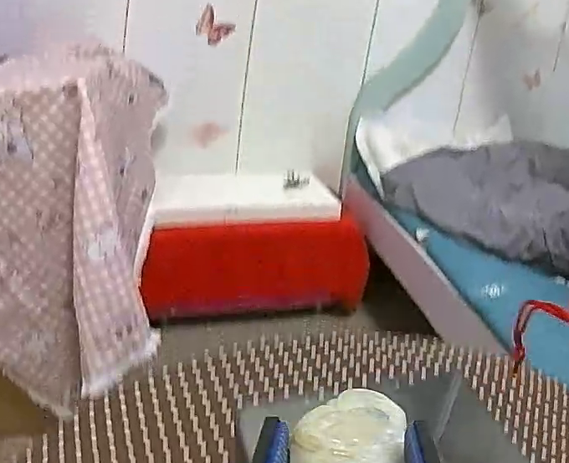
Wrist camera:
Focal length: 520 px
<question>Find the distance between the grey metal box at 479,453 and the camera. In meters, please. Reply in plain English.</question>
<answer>The camera sees the grey metal box at 479,453 at a depth of 0.239 m.</answer>
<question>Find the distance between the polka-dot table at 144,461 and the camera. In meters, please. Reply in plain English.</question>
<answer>The camera sees the polka-dot table at 144,461 at a depth of 0.298 m.</answer>
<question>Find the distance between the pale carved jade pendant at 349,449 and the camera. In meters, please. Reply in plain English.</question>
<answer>The camera sees the pale carved jade pendant at 349,449 at a depth of 0.115 m.</answer>
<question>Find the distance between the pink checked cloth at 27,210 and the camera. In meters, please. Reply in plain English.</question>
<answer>The camera sees the pink checked cloth at 27,210 at a depth of 0.881 m.</answer>
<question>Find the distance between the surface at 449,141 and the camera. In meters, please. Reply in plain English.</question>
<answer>The camera sees the surface at 449,141 at a depth of 1.811 m.</answer>
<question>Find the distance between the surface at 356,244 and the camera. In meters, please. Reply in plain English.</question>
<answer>The camera sees the surface at 356,244 at a depth of 1.568 m.</answer>
